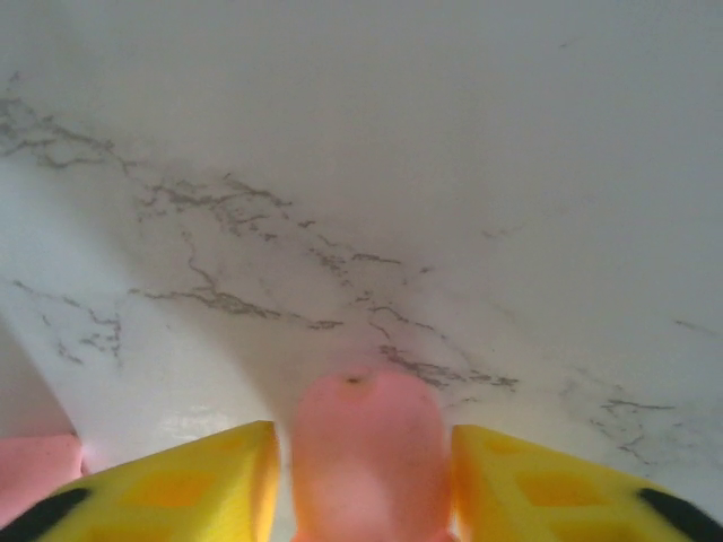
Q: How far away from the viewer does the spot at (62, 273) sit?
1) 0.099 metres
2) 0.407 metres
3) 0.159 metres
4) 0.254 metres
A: 1
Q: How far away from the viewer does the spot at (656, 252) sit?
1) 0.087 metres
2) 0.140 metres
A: 1
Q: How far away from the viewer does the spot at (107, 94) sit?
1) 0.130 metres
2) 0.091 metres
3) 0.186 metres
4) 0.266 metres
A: 2
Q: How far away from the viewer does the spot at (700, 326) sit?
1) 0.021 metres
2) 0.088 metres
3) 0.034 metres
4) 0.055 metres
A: 2
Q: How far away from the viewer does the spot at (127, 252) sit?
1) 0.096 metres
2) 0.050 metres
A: 1
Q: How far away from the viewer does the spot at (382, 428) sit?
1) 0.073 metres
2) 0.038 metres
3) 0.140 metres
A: 1
